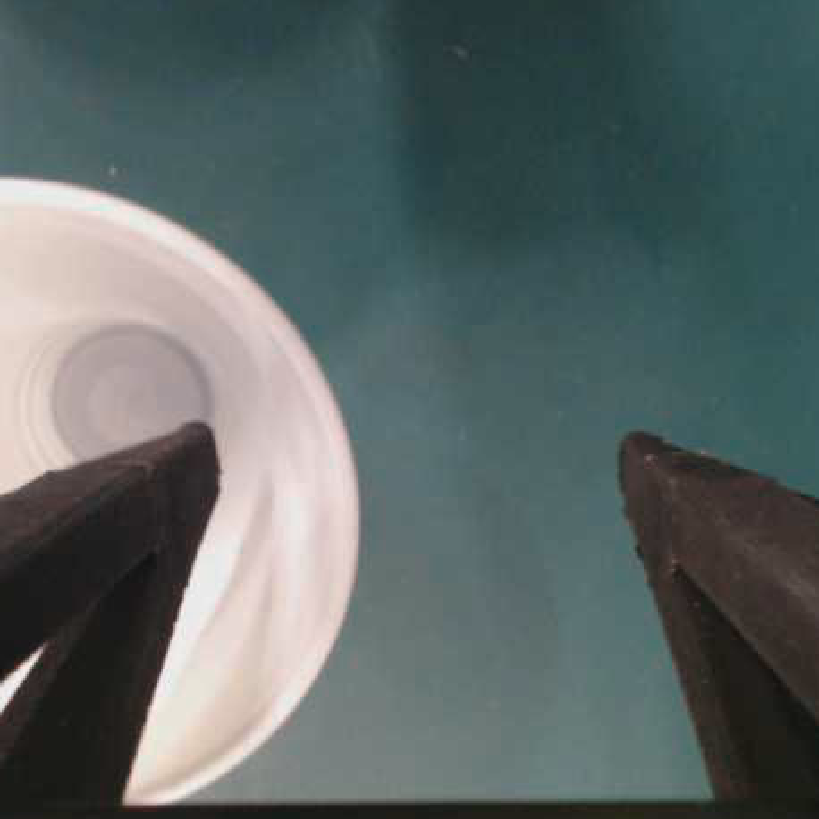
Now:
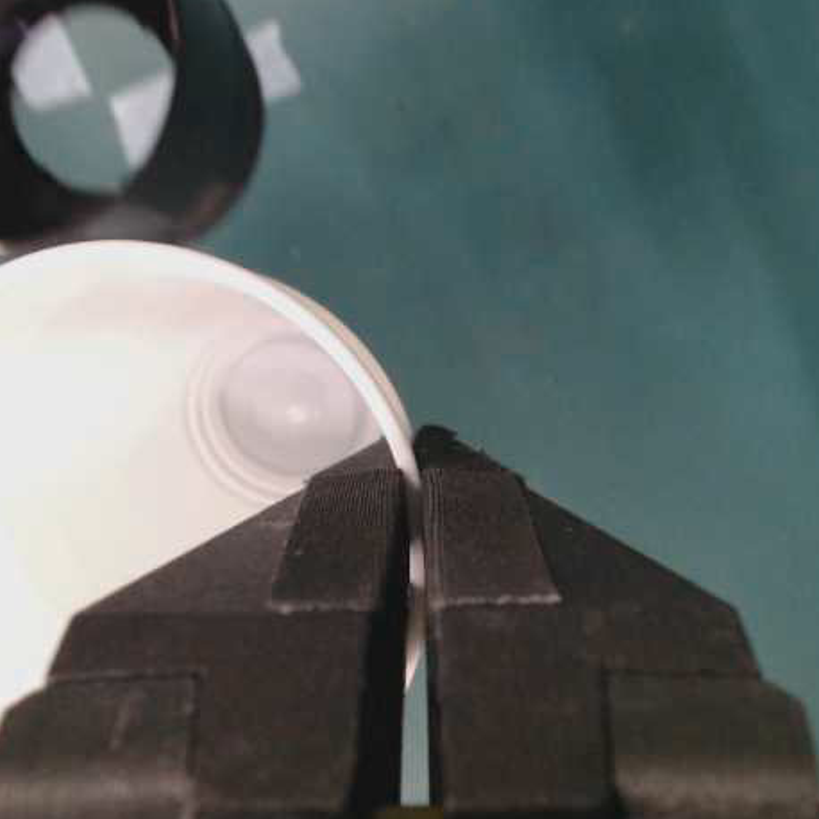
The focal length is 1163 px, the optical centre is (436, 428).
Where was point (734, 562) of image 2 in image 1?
[657, 714]
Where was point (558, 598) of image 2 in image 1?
on the gripper
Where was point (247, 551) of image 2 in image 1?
on the gripper
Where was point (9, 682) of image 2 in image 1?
out of view
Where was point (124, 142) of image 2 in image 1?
out of view
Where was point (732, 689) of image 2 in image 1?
on the gripper
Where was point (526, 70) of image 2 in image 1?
out of view
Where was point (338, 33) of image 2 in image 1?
out of view
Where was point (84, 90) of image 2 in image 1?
out of view
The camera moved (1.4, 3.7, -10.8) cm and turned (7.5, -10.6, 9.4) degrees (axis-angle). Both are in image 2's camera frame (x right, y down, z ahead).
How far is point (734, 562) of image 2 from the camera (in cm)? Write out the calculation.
Same point in image 1: (657, 714)
Lens distortion: small
With the camera's turn undone = (657, 714) rotated by (-7.5, 10.6, -9.4) degrees = (968, 841)
Disparity in y = 841 − 562 = 279 px
Pixels from centre = 841 − 428 = 413 px
Depth = (focal length × move down − pixels from centre × move ahead) / disparity = (1163 × 3.7 − 413 × (-10.8)) / 279 = (4303.1 − (-4460.4)) / 279 = 8763.5 / 279 = 31.4 cm
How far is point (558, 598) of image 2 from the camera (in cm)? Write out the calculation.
Same point in image 1: it moves with the camera, so can't triangulate
Depth ≈ 9.2 cm
